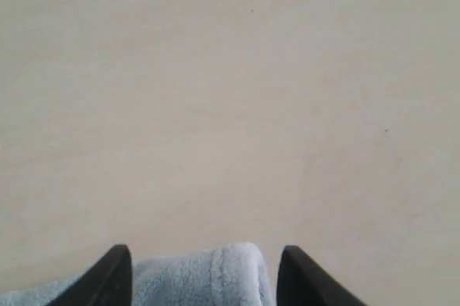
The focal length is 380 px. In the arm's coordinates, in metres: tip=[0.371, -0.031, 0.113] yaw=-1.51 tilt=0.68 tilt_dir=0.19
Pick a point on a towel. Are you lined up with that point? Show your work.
Towel: pixel (215, 300)
Going straight down, the gripper lands at: (218, 281)
Offset right in the picture ≈ 0.000 m
Offset up in the picture ≈ -0.007 m
Picture right, in the arm's axes = (cos(yaw), sin(yaw)) = (cos(-1.51), sin(-1.51)) = (0.061, -0.998)
Picture up, in the arm's axes = (-sin(yaw), cos(yaw)) = (0.998, 0.061)
Move = offset right * picture right + offset up * picture up = 0.000 * (0.061, -0.998) + (-0.007) * (0.998, 0.061) = (-0.007, 0.000) m
Goal = tip + move = (0.371, -0.031) + (-0.007, 0.000) = (0.364, -0.031) m
Distance to move = sqrt((-0.007)^2 + 0.000^2) = 0.007 m
Lined up (within 0.02 m)? 0.007 < 0.02, so yes
